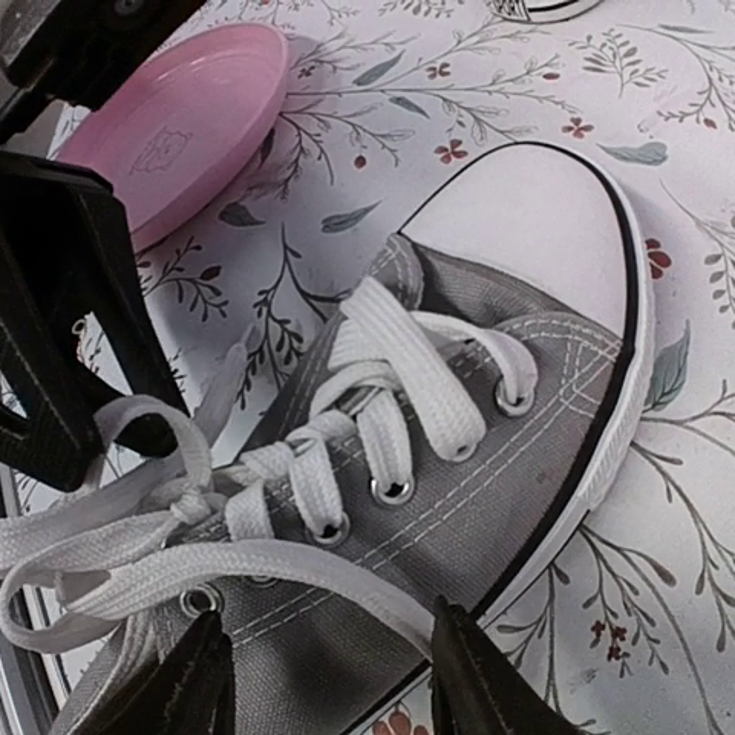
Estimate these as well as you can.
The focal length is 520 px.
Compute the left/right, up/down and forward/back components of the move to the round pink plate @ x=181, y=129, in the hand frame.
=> Should be 0.09 m left, 0.09 m up and 0.27 m forward.
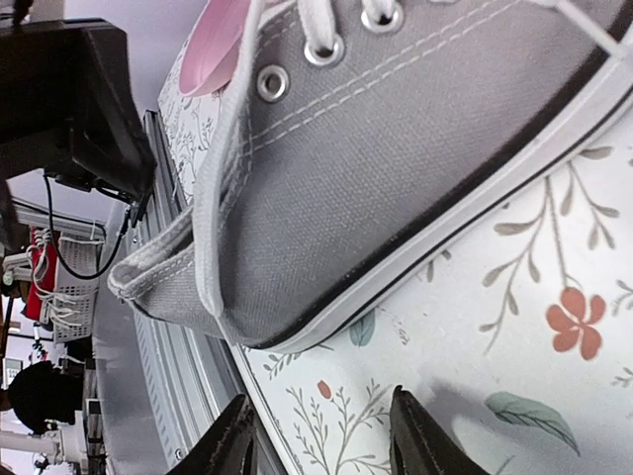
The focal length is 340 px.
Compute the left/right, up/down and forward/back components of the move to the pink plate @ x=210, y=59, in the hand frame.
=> Should be 0.11 m left, 0.12 m up and 0.29 m forward.
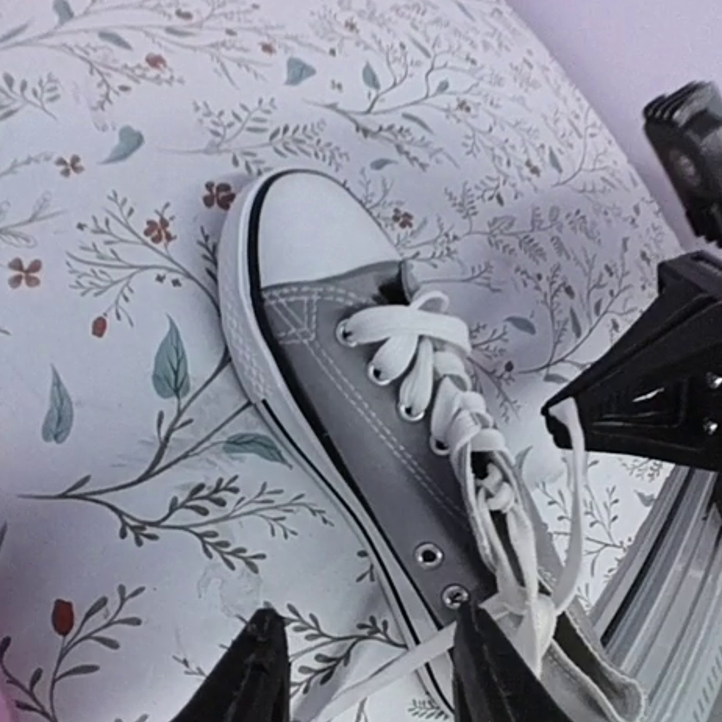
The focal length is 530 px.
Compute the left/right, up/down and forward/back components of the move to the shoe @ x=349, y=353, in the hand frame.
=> Should be 0.01 m left, 0.01 m up and 0.10 m forward.
